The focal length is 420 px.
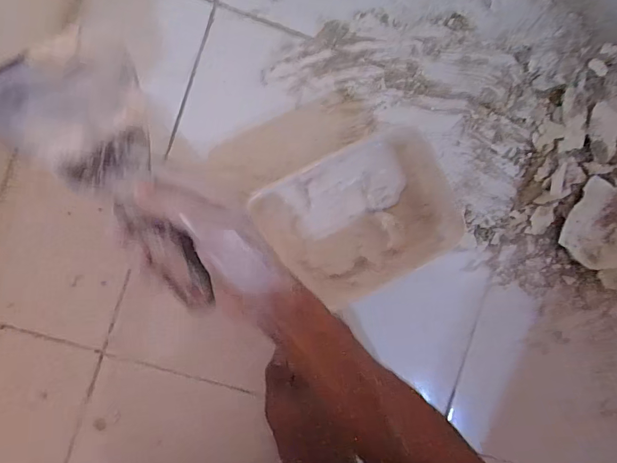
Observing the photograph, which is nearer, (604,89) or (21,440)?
(21,440)

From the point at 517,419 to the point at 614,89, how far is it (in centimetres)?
42.5

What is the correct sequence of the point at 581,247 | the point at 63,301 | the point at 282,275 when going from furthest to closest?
1. the point at 581,247
2. the point at 63,301
3. the point at 282,275

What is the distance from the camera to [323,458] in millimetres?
404

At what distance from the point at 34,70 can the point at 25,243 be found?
0.827ft

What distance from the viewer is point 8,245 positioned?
1.445ft

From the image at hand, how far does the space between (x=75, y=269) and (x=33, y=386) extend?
5.37 inches

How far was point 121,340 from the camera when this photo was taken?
46.6cm

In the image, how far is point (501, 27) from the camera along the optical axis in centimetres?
50.2

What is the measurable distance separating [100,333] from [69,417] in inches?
3.98

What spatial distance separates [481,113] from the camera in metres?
0.498

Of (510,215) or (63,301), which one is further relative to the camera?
(510,215)

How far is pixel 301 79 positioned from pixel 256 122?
2.78 inches

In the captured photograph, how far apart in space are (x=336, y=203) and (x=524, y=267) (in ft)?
0.816

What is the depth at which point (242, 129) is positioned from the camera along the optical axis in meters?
0.469

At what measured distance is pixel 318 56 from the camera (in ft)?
1.547

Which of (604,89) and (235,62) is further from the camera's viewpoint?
(604,89)

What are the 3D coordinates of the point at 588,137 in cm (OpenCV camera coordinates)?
(34.8, -11.7, 52.2)

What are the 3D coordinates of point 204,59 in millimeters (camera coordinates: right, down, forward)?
(-113, -187, 460)

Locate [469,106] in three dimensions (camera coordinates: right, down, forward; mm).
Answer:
(190, -148, 497)

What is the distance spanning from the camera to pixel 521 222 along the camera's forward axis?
50.4cm

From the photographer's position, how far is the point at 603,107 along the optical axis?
516 millimetres

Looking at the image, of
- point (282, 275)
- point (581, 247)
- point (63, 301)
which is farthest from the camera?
point (581, 247)
